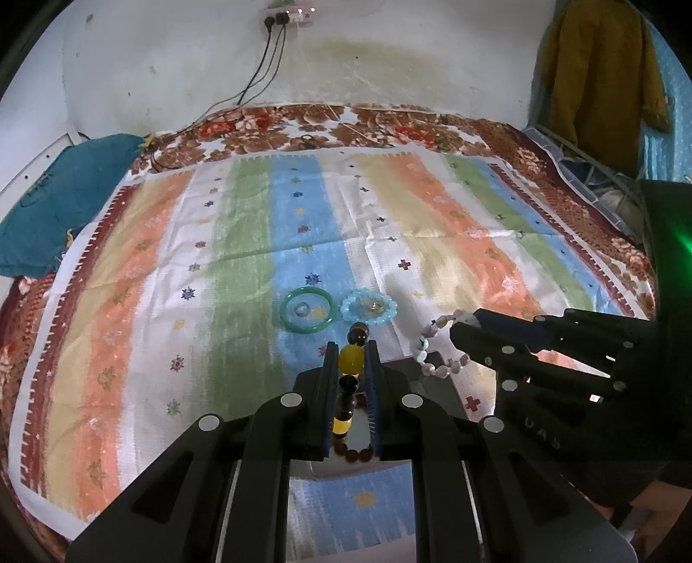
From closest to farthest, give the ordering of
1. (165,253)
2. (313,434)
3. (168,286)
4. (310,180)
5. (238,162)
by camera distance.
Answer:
1. (313,434)
2. (168,286)
3. (165,253)
4. (310,180)
5. (238,162)

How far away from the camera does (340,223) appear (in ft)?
1.505

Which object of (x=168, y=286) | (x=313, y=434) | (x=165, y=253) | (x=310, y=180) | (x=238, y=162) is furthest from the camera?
(x=238, y=162)

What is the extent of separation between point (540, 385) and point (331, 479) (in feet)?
0.682

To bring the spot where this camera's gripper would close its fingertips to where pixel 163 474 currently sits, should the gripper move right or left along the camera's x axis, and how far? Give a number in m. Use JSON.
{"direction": "left", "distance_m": 0.045}

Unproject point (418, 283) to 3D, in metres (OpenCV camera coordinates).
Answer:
(0.099, -0.004, 0.380)

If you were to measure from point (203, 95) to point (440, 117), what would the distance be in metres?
0.912

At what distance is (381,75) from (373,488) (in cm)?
111.7

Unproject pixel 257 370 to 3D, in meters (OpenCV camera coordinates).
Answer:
(-0.104, 0.094, 0.274)

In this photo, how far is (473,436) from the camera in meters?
0.062

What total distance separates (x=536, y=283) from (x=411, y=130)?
669mm

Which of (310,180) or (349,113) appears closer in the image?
(310,180)

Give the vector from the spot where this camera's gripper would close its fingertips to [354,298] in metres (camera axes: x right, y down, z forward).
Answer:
(0.006, -0.018, 0.224)

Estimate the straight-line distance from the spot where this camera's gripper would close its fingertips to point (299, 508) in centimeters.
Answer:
18.2

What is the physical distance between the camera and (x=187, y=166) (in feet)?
1.961

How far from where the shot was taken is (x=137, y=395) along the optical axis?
0.723 ft

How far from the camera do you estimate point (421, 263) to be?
0.406m

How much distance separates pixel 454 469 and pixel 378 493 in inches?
8.41

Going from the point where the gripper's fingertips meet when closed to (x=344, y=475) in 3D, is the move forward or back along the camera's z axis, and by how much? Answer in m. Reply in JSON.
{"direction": "forward", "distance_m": 0.074}

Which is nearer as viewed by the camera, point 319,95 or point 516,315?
point 516,315

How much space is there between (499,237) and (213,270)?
0.540 metres

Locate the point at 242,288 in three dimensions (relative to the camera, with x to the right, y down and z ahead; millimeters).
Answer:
(-151, 3, 353)

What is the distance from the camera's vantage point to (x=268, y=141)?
2.270ft

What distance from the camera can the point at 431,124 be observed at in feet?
2.757

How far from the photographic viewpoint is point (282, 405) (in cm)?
7.1

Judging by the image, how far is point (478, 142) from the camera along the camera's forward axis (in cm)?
82.2

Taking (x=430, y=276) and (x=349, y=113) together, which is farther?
(x=349, y=113)
